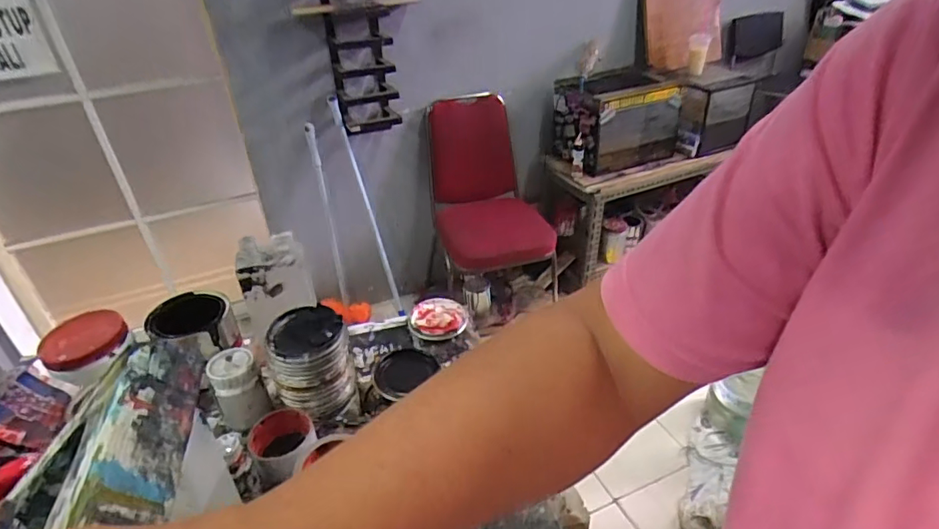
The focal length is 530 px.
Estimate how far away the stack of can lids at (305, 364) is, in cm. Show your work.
Opposite edges: (318, 304), (318, 423)
Actual size: about 16.9 cm
Size in the image = 423 - 304 = 119 px
Depth = focal length * actual size / size in the image = 530 * 16.9 / 119 = 75.3 cm
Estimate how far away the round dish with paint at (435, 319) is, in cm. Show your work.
Opposite edges: (408, 319), (468, 319)
Actual size: about 10.7 cm
Size in the image = 468 - 408 = 60 px
Depth = focal length * actual size / size in the image = 530 * 10.7 / 60 = 94.5 cm
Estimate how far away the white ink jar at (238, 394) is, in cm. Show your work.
Opposite edges: (221, 351), (250, 428)
Actual size: about 11.6 cm
Size in the image = sqrt((250 - 221)^2 + (428 - 351)^2) = 82 px
Depth = focal length * actual size / size in the image = 530 * 11.6 / 82 = 75.0 cm
